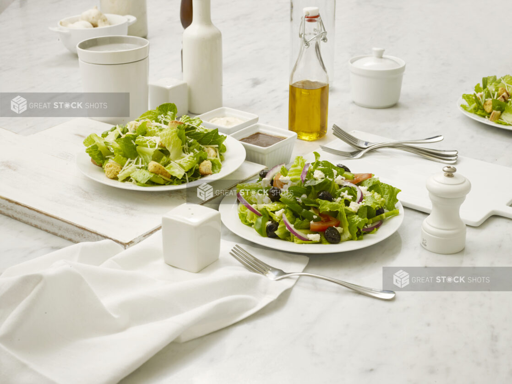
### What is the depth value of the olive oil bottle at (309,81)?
1.34m

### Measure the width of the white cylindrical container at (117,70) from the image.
0.12m

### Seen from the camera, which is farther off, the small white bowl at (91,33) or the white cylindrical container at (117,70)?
The small white bowl

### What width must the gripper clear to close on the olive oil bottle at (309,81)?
0.06m

